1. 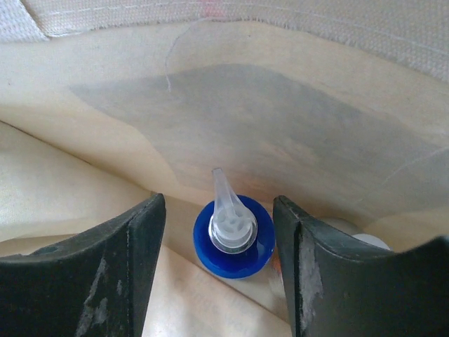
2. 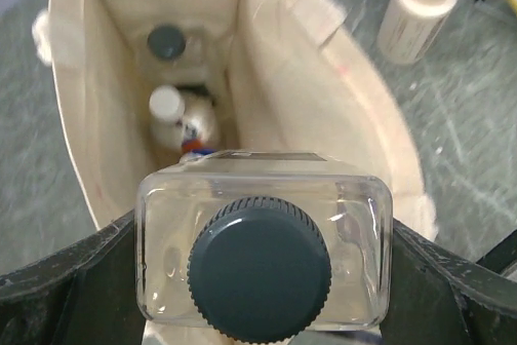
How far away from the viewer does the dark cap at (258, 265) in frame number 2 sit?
8.8 cm.

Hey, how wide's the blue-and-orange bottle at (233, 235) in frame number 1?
5.1 cm.

